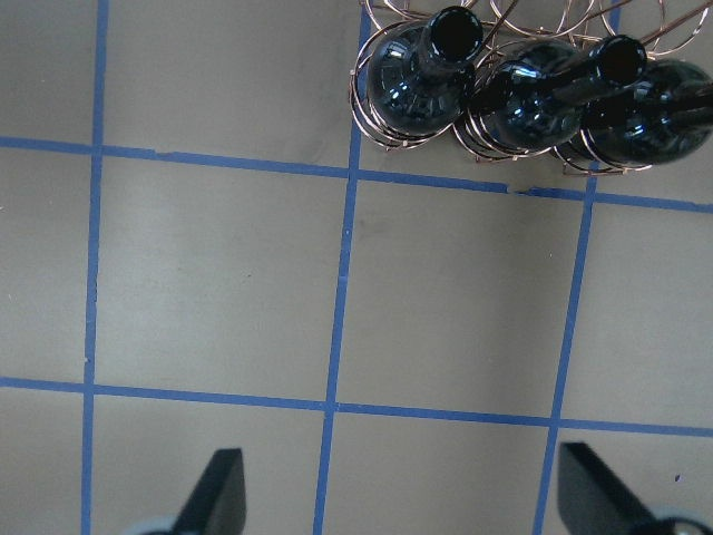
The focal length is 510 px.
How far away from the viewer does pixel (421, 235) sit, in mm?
512 mm
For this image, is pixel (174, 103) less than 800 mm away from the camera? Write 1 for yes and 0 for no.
1
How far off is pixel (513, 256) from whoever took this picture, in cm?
51.9 cm
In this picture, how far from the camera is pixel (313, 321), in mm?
520 mm
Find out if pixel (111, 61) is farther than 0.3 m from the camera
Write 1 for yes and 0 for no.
1
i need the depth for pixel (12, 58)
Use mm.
474 mm
